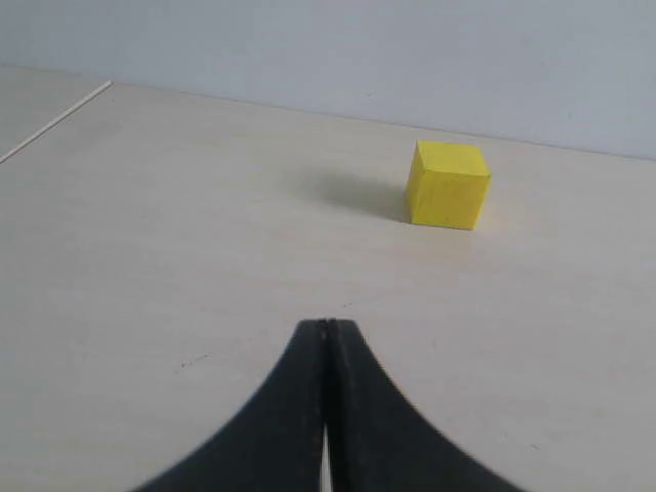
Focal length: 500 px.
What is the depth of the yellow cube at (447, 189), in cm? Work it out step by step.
Physical span ≈ 8.0 cm
Endpoints: (444, 226), (452, 144)
Span in the image = √((452 - 444)² + (226 - 144)²) = 82 px
Distance = focal length × physical span / span in the image = 500 × 8.0 / 82 = 48.8 cm
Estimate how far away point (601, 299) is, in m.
0.413
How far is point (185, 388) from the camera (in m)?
0.311
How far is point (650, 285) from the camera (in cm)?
43.5
